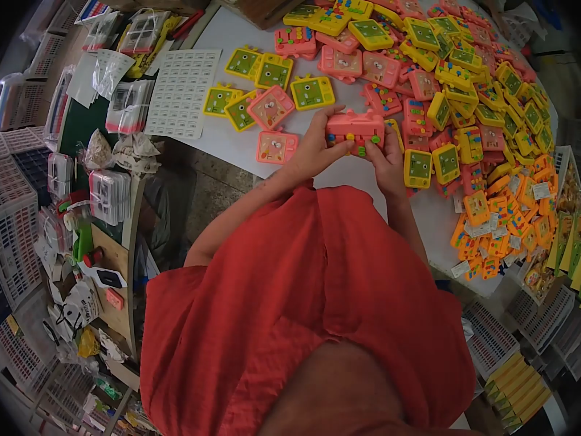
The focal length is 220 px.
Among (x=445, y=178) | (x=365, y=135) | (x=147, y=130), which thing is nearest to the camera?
(x=365, y=135)

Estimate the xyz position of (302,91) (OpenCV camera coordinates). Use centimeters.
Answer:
(3.0, -33.0, 51.1)

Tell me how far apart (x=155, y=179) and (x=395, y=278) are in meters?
1.134

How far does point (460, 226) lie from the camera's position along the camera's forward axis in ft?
1.875

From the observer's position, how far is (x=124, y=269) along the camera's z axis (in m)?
0.725

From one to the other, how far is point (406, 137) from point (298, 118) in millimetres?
301

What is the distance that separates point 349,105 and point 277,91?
199mm

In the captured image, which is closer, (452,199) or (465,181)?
(465,181)

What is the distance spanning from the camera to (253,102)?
482mm

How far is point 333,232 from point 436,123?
1.551ft

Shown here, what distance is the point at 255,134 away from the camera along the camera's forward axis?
576 mm

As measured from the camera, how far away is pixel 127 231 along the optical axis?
68.2cm

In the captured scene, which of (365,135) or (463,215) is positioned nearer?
(365,135)

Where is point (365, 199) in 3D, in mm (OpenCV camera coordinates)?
(112, -29, 321)

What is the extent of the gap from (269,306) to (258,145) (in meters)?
0.463

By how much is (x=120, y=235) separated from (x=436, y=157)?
1108 millimetres

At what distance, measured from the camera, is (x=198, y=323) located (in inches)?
7.04

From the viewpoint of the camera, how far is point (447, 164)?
49.8 cm

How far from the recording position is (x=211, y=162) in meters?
1.275

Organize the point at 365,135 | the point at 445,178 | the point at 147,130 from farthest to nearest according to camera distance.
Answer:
the point at 147,130 → the point at 445,178 → the point at 365,135

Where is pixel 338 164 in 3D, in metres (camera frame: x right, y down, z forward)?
(0.151, -0.168, 0.677)

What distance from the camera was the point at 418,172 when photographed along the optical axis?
52.7 cm

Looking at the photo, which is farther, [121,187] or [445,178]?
[121,187]
